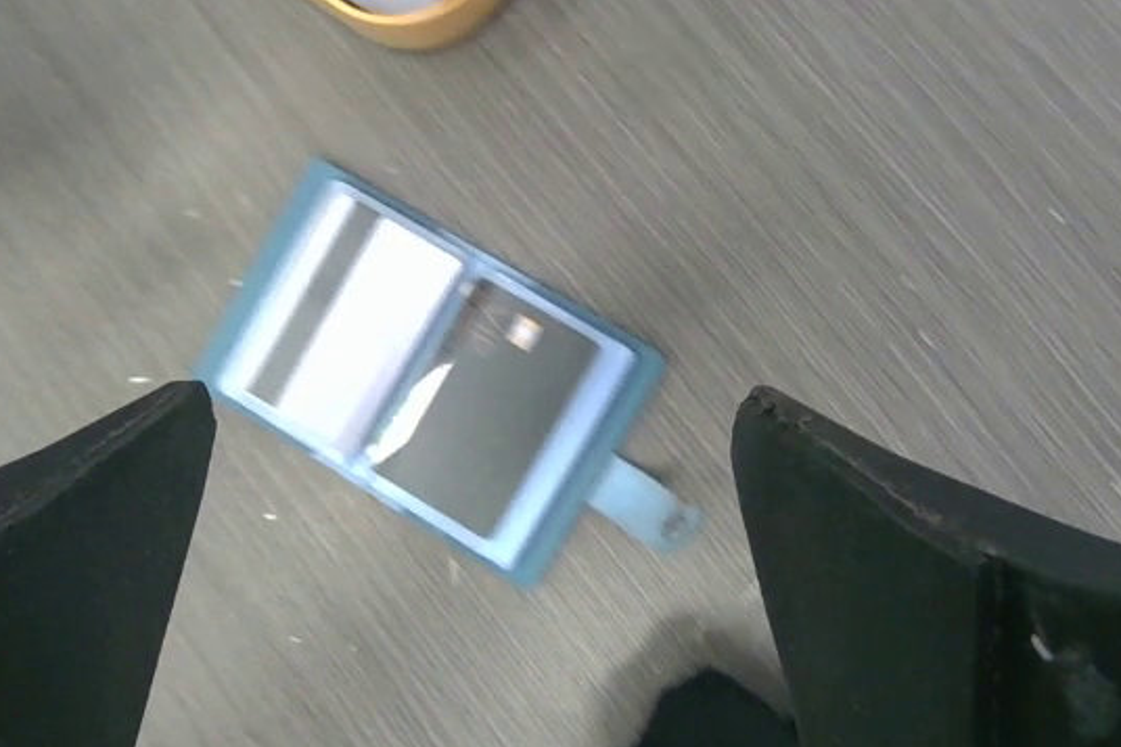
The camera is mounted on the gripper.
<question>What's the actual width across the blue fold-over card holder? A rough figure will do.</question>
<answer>99 mm</answer>
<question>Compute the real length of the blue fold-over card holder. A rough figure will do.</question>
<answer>196 mm</answer>
